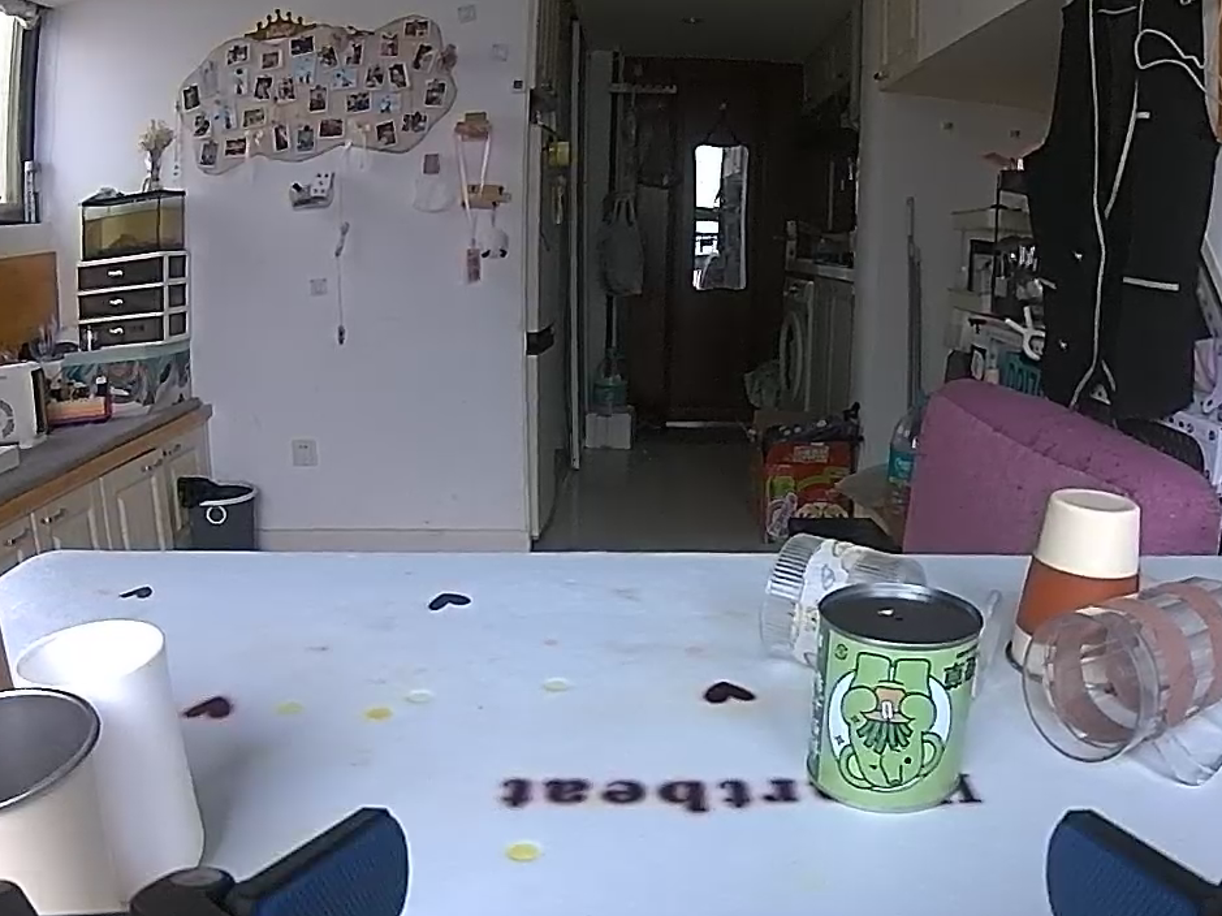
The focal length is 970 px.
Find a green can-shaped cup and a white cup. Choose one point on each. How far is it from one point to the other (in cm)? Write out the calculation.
Green can-shaped cup: at (898, 655), depth ≈ 39.8 cm
White cup: at (24, 813), depth ≈ 21.6 cm
Offset across the image ≈ 27.2 cm
Depth offset = 39.8 - 21.6 = 18.2 cm
Straight-line distance = √(offset across the image² + depth offset²) = √(27.2² + 18.2²) = 32.7 cm
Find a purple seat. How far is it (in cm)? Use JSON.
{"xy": [992, 449], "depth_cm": 134.4}
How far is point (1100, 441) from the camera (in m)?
1.110
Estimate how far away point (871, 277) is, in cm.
288.6
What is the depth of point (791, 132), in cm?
437.6
